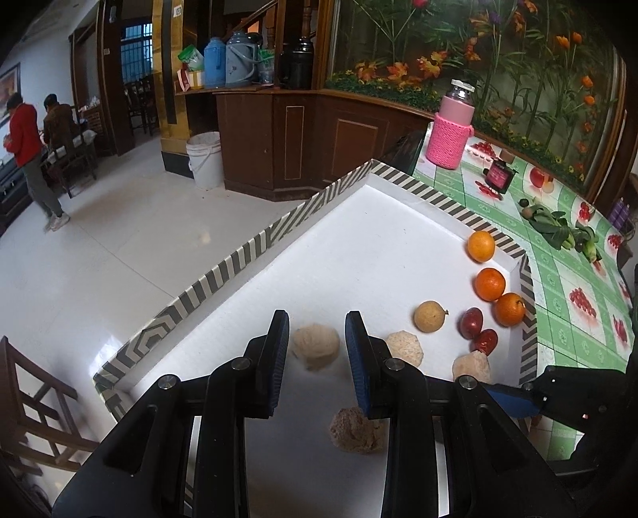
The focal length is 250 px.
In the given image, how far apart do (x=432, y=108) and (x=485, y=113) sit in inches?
12.39

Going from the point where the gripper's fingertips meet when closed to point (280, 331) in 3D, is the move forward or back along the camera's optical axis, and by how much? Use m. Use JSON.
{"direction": "back", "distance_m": 0.029}

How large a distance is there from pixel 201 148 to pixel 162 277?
941mm

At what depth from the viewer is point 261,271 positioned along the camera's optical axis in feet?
0.594

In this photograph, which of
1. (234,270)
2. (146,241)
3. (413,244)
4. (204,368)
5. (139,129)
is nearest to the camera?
(204,368)

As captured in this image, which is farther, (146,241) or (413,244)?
(146,241)

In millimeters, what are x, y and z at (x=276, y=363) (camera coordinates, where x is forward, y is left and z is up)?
(83, 14, -38)

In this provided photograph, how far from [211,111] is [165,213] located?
2.840 ft

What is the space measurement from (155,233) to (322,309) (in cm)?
155.1

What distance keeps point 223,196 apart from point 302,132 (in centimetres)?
72.3

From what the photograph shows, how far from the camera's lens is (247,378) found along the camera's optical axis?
0.240 ft

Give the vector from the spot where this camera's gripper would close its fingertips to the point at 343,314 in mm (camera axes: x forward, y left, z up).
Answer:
(39, -20, -4)

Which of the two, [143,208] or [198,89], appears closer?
[198,89]

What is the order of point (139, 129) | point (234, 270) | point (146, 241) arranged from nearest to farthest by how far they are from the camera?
point (234, 270) < point (146, 241) < point (139, 129)

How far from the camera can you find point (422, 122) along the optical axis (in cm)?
103.3

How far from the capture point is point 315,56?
0.985m

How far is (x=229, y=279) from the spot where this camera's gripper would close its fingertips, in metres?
0.063

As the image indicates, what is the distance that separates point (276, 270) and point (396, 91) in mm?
1302

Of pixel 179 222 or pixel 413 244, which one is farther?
pixel 179 222

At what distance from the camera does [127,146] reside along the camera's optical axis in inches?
90.52

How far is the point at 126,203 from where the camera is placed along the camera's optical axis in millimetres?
1523

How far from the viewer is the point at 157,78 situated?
1.232m

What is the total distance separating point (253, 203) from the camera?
157.6cm

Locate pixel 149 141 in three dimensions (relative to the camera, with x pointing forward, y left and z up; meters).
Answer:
(2.511, 2.283, 1.630)

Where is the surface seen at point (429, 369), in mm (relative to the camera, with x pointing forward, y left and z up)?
(148, -80, -76)

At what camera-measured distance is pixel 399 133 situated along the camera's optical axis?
1.131 meters

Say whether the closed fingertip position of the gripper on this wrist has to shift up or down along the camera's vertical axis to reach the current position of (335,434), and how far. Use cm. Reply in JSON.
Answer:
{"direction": "down", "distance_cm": 5.3}
